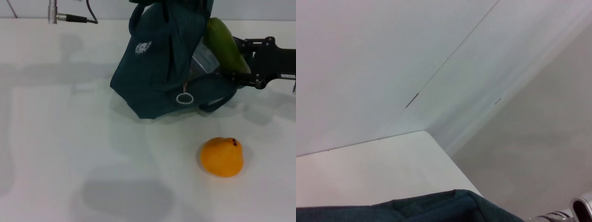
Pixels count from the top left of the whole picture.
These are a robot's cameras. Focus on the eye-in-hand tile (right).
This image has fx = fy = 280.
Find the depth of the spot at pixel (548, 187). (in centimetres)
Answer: 166
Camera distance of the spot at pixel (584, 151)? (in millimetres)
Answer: 1573
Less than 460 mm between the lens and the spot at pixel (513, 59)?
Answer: No.
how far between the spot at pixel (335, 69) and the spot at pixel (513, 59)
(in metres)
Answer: 0.67
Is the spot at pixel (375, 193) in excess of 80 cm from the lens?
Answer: No.
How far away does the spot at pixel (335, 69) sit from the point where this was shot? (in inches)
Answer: 14
